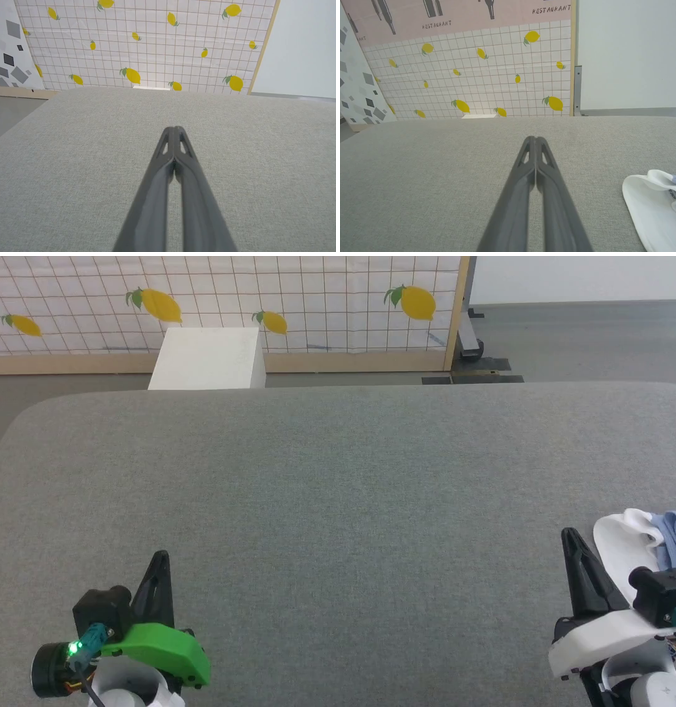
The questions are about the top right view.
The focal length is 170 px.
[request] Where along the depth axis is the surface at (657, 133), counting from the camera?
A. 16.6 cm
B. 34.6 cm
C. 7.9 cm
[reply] B
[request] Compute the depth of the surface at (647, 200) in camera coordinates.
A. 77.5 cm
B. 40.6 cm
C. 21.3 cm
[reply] C
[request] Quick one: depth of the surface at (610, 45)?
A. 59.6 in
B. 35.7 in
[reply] B
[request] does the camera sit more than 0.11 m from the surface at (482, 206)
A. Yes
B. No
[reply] A
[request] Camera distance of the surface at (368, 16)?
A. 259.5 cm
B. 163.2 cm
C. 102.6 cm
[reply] C
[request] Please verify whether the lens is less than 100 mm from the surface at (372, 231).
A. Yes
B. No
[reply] B
